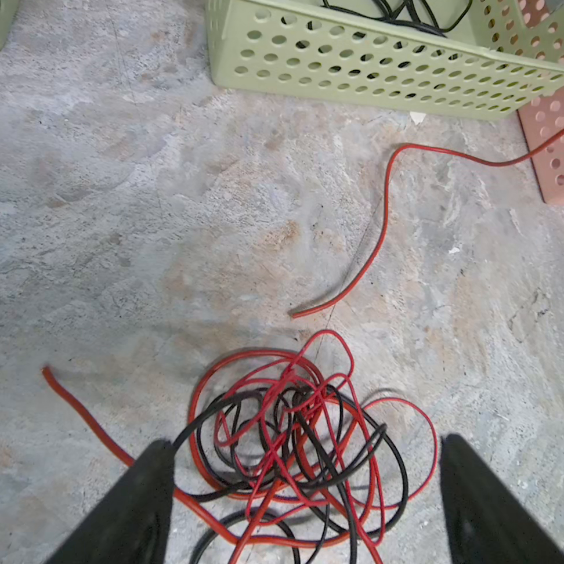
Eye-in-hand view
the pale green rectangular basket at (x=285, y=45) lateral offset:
0.5 inches to the left
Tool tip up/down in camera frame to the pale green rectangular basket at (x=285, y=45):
up
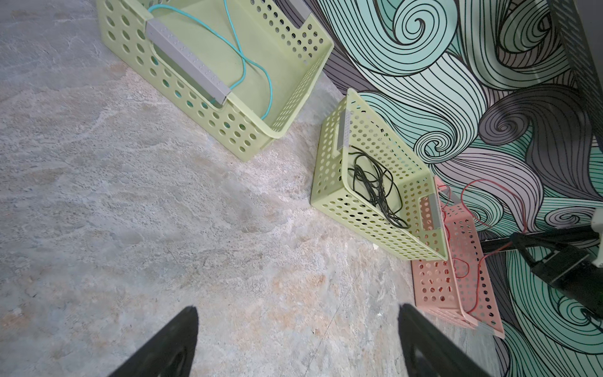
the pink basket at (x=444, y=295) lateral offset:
10.8 inches to the right
